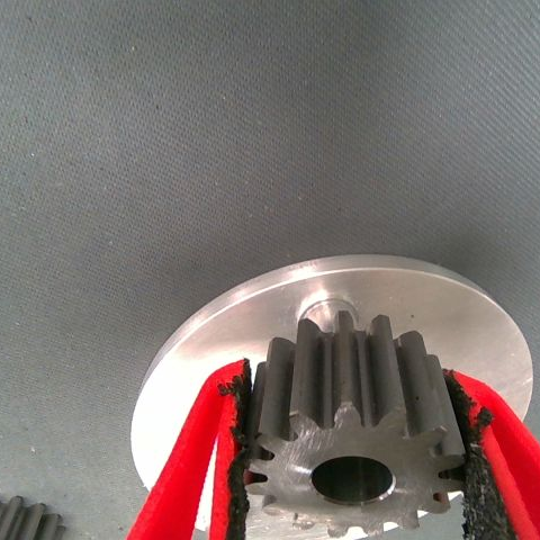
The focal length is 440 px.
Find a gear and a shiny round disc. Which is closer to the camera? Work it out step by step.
Gear: pixel (357, 444), depth ≈ 7.6 cm
Shiny round disc: pixel (476, 340), depth ≈ 13.3 cm
Comparison: 7.6 < 13.3
Closer to the camera: gear
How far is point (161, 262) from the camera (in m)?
0.11
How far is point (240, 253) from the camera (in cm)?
11.4
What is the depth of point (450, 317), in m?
0.13
